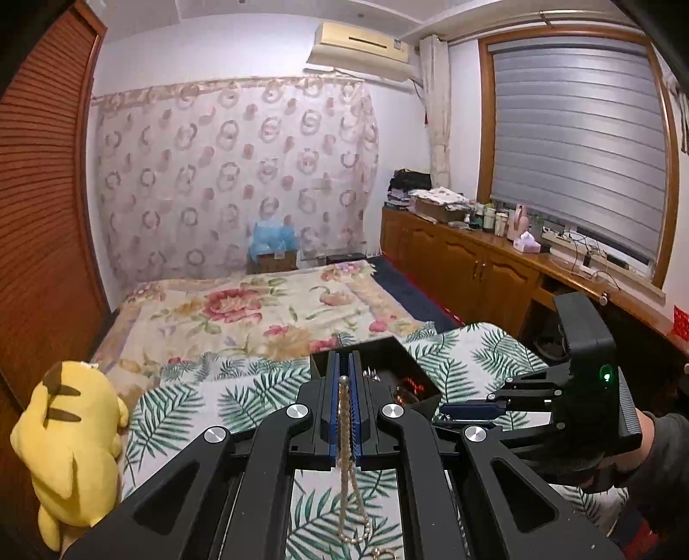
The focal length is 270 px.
1. Tell which is farther away: the spot at [255, 246] or the spot at [465, 368].
spot at [255, 246]
2. Verify: the spot at [471, 220] has smaller depth from the camera than the spot at [293, 363]. Yes or no?
No.
3. Pick the farther one: the spot at [175, 153] or the spot at [137, 386].
spot at [175, 153]
4. From where this photo was taken, how far away is the spot at [362, 220] (meters)? Number only.
2.24
